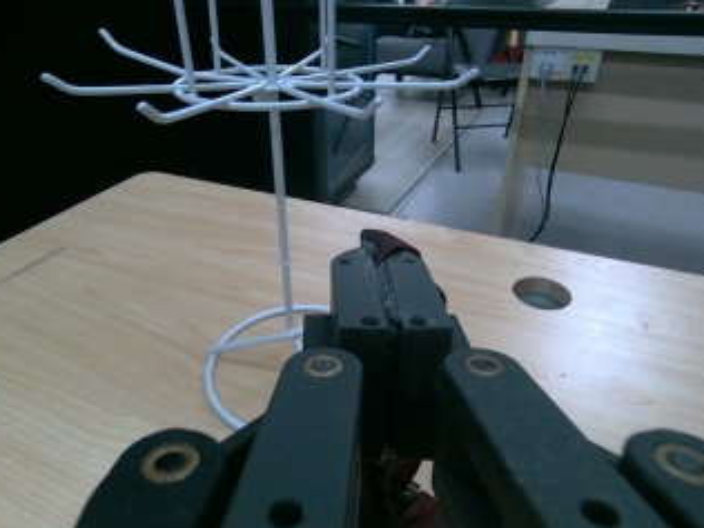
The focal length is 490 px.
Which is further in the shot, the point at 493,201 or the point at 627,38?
the point at 493,201

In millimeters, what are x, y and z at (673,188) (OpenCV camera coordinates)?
(935, -220, 1432)

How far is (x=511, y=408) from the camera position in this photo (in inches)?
2.48

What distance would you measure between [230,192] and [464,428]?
23.32 inches

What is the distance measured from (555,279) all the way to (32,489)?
43.4cm

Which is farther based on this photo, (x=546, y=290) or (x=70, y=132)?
(x=70, y=132)

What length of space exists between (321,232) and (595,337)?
0.920ft

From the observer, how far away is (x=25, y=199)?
92.4 cm

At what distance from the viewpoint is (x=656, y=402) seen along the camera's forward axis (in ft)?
1.099

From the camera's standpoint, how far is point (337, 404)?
0.063 m

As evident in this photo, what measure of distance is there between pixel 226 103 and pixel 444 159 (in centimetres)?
248.9

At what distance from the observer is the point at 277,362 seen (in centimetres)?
36.5

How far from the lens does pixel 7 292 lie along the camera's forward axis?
44.4 centimetres

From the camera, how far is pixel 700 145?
135.2 cm

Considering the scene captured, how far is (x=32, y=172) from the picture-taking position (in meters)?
0.927

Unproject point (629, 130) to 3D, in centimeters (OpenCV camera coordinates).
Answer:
(78.8, -38.0, 139.8)

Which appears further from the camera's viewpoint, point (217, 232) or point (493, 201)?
point (493, 201)
